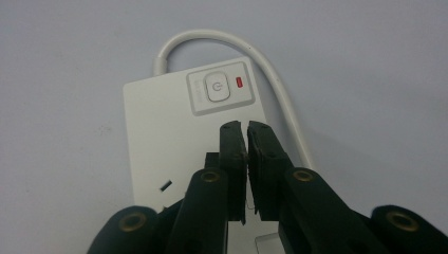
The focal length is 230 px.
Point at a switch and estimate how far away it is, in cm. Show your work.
Pixel: (217, 84)
Endpoints: (206, 88), (228, 84)
Size in pixels = sqrt((228 - 206)**2 + (88 - 84)**2) = 22 px
Real size ~ 1.3 cm
Distance = focal length * real size / size in pixels = 230 * 1.3 / 22 = 13.6 cm
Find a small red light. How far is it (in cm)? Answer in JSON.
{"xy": [238, 78], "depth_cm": 14.0}
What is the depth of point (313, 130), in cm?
15.5
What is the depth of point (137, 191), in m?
0.13
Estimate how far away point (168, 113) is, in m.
0.14
